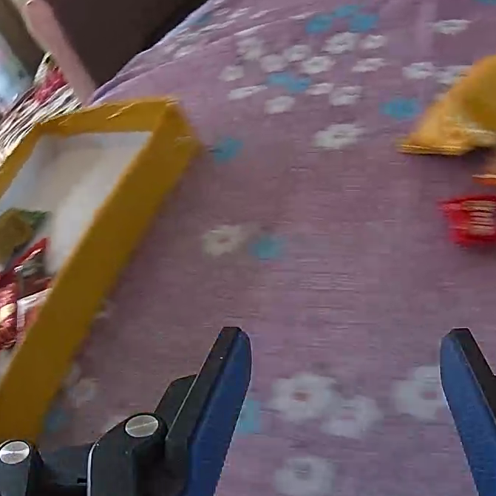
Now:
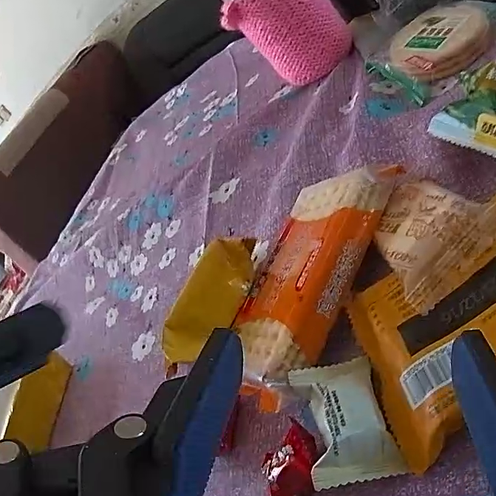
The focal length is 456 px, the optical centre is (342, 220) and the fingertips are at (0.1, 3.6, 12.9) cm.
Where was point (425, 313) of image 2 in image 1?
out of view
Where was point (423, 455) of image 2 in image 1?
out of view
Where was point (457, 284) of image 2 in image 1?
out of view
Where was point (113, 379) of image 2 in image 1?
[285, 164]
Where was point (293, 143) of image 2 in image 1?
out of view
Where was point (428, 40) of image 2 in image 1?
out of view
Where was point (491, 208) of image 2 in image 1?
out of view
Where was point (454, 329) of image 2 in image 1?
out of view
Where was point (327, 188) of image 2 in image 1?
out of view
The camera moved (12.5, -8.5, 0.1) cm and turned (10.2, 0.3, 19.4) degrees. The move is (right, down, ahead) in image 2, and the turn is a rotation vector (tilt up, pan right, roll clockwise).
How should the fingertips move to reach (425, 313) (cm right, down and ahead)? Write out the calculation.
In image 1: out of view, so can't triangulate
Depth ≈ 15.8 cm
Right of the camera = (x - centre x) · depth / focal length = (425 - 342) · 15.8 / 456 = 2.9 cm
Down from the camera = (y - centre y) · depth / focal length = (313 - 220) · 15.8 / 456 = 3.2 cm
From the fingertips = (right, down, depth) - fingertips = (2.9, 3.2, 15.8) - (0.1, 3.6, 12.9) = (2.8, -0.4, 2.9) cm
Between the fingers? no
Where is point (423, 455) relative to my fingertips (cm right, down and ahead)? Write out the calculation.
In image 1: out of view, so can't triangulate
Depth ≈ 13.4 cm
Right of the camera ≈ 2.7 cm
Down from the camera ≈ 7.7 cm
From the fingertips = (right, down, depth) - fingertips = (2.7, 7.7, 13.4) - (0.1, 3.6, 12.9) = (2.6, 4.1, 0.5) cm
Between the fingers? no
